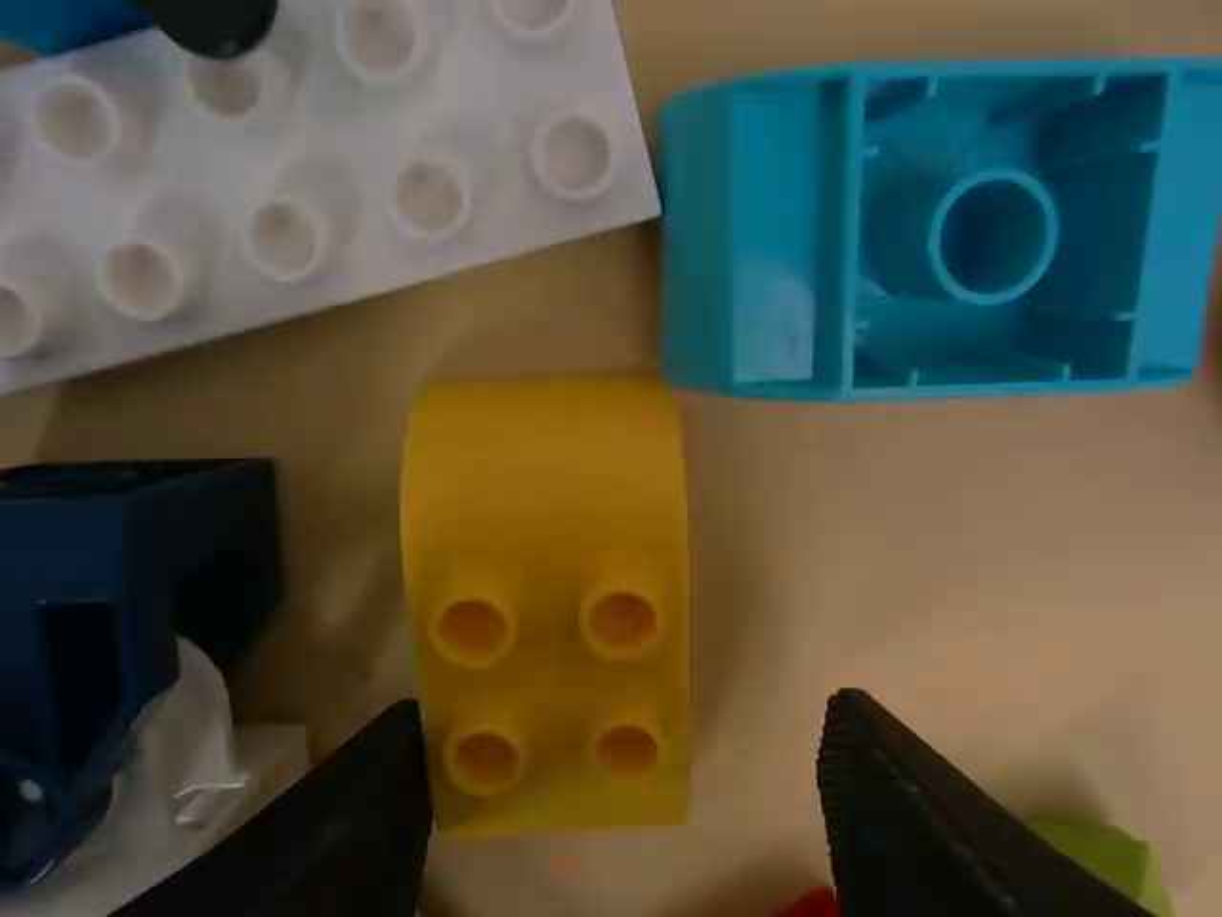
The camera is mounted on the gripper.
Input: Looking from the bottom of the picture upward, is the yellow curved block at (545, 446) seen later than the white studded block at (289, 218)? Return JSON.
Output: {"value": "no"}
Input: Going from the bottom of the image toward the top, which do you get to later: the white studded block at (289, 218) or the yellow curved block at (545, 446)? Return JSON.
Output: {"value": "the white studded block"}
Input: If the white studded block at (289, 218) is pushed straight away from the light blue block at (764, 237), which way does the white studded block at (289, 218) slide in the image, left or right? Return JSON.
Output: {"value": "left"}
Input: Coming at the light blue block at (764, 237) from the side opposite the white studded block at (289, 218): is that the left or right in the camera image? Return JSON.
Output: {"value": "right"}
